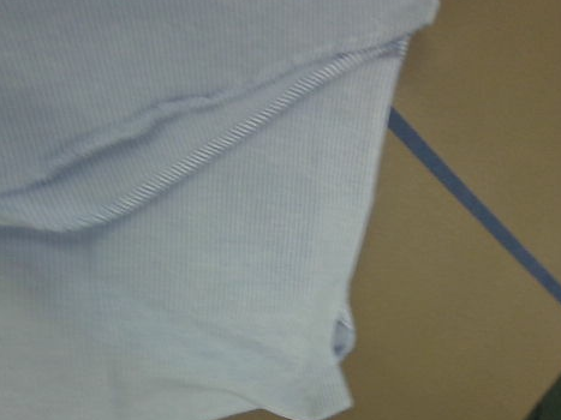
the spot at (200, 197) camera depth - 231 mm.
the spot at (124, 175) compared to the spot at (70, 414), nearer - The spot at (124, 175).
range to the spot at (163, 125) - 214 mm.
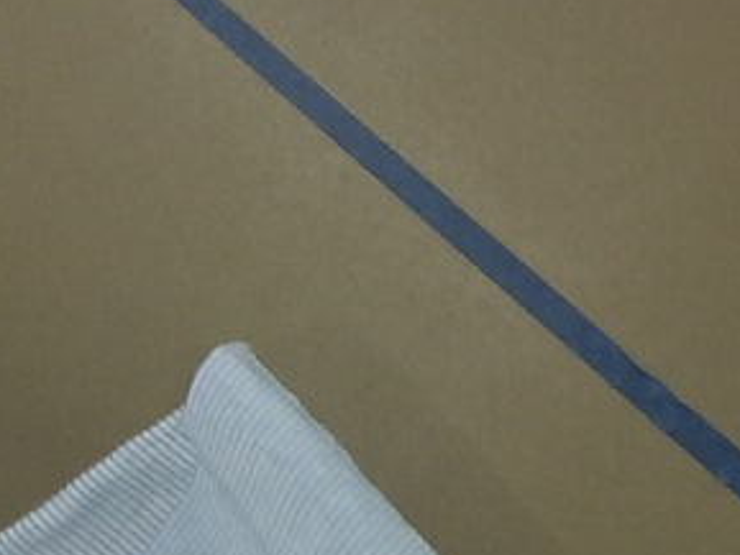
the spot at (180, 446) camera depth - 350 mm.
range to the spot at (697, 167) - 339 mm.
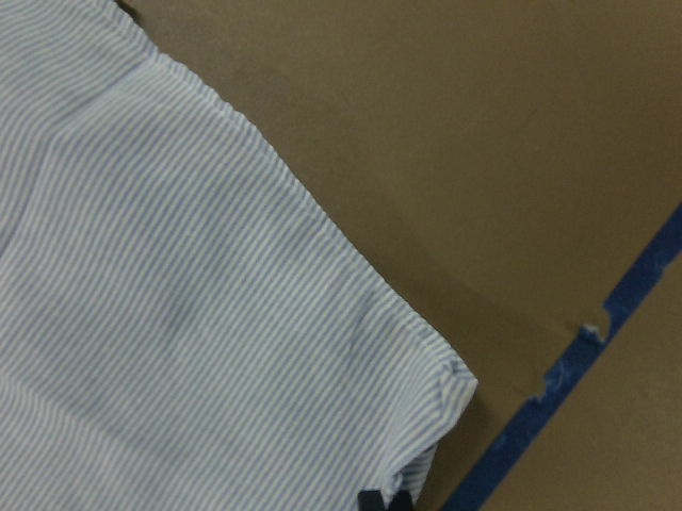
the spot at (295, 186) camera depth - 182 mm.
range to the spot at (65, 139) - 189 mm.
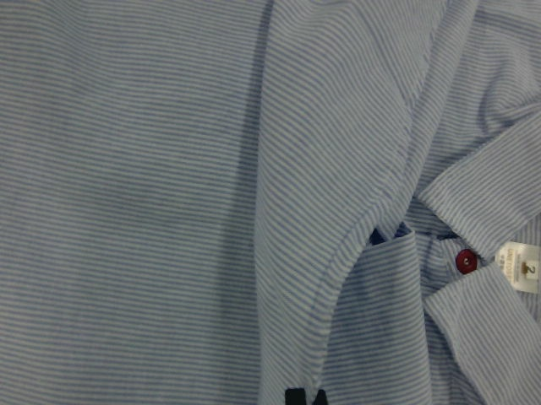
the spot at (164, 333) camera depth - 180 mm.
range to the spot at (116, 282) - 179 mm.
